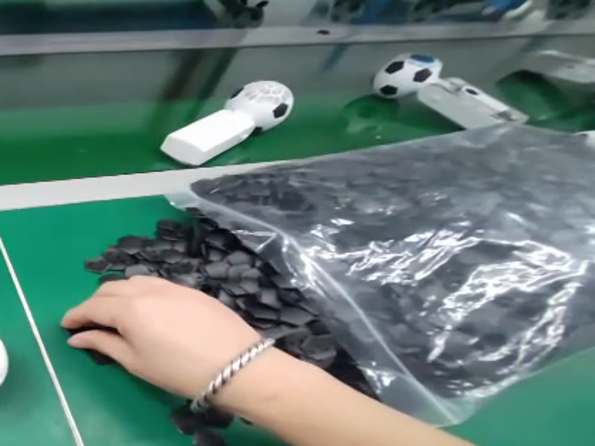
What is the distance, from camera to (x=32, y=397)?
214mm

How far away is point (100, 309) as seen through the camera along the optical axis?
0.229m

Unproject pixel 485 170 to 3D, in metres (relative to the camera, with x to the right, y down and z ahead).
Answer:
(0.117, -0.045, 0.472)

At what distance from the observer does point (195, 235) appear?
0.374 m

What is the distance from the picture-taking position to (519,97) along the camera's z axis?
39.94 inches

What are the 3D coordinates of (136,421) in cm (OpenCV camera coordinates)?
(-7.1, 14.7, 23.8)

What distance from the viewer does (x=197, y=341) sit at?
0.219 m

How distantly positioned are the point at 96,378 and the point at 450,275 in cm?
23.6

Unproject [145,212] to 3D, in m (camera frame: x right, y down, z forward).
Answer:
(-0.110, -0.019, 0.396)

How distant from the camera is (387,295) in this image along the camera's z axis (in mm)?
354

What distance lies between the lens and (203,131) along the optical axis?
0.498 metres

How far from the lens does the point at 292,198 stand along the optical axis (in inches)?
15.67

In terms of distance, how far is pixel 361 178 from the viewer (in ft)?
1.415
